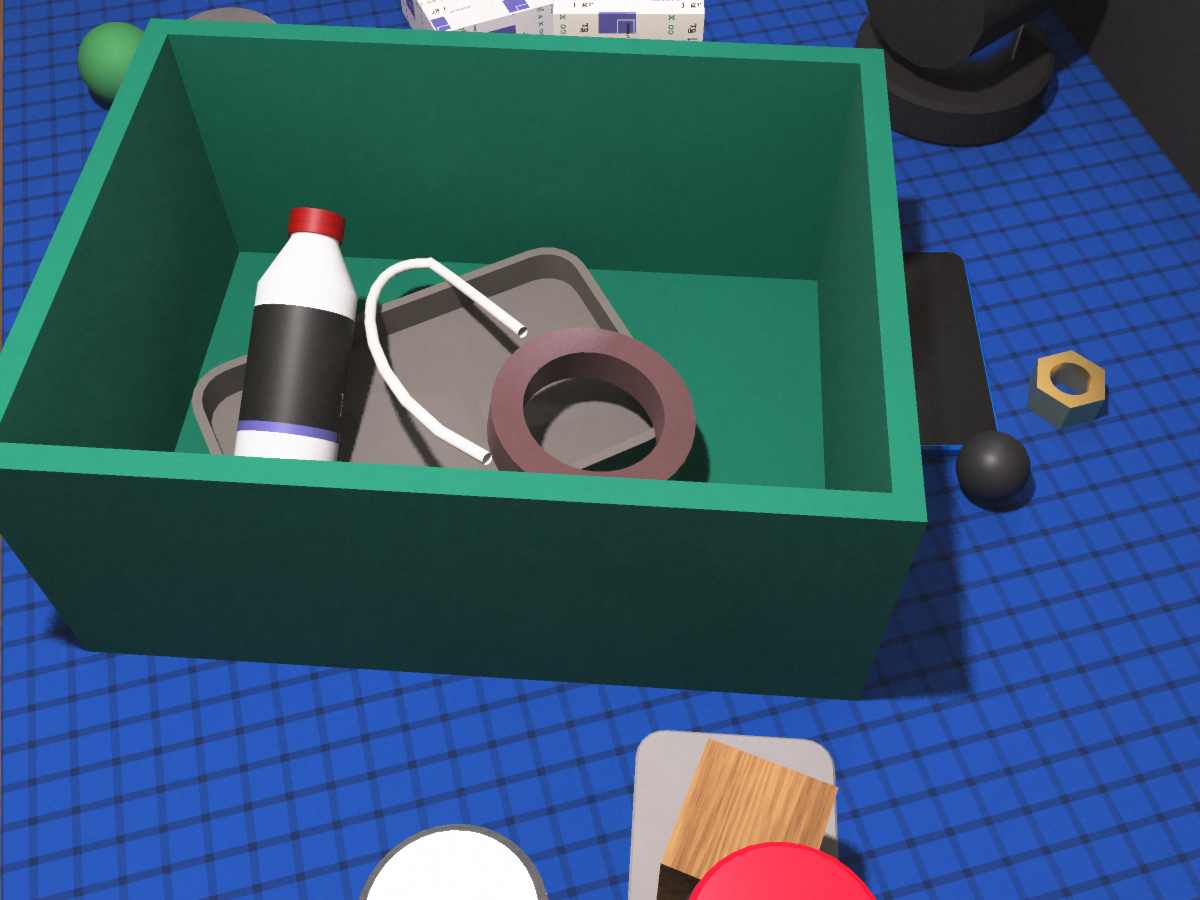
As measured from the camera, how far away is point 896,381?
0.548 metres

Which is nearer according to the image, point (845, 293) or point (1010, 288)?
point (845, 293)

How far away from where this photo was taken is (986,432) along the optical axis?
70.1 centimetres

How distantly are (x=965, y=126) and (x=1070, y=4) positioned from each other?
6.83 inches

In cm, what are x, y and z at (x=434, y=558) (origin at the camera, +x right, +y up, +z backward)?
(-7.3, -4.8, -55.8)

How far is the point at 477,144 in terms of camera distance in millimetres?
737

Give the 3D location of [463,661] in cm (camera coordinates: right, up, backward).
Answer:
(-6.9, -10.7, -64.0)

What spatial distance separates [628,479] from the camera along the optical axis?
0.519 m

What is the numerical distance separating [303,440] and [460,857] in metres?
0.258

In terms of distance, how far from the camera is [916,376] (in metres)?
0.757

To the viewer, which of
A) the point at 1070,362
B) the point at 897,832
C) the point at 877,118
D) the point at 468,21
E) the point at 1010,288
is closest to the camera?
the point at 897,832

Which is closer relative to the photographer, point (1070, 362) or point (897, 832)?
point (897, 832)

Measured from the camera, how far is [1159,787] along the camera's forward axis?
24.33 inches

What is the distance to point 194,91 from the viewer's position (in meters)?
0.720

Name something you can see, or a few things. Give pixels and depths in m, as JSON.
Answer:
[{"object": "ball", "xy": [993, 466], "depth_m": 0.685}, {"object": "bottle", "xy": [299, 346], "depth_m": 0.664}]

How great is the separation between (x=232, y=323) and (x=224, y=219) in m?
0.066

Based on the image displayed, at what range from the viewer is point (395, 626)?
2.014ft

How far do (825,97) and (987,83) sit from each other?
237 mm
